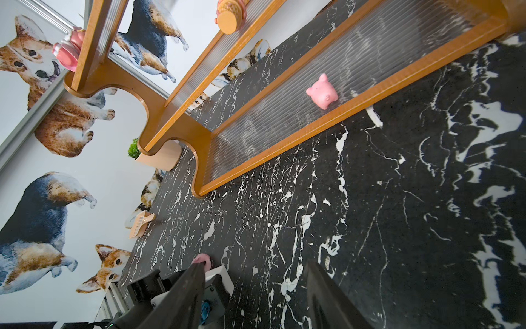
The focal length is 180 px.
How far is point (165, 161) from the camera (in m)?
0.678
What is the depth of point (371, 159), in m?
0.213
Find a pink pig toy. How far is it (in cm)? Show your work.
Location: (322, 91)
Edges: (315, 82), (331, 102)
Apparent span = √((331 − 315)² + (102 − 82)²) = 26 px
Real span ≈ 3.6 cm
Depth = focal length × real span ÷ apparent span = 180 × 3.6 ÷ 26 = 24.9 cm
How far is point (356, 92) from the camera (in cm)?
25.8
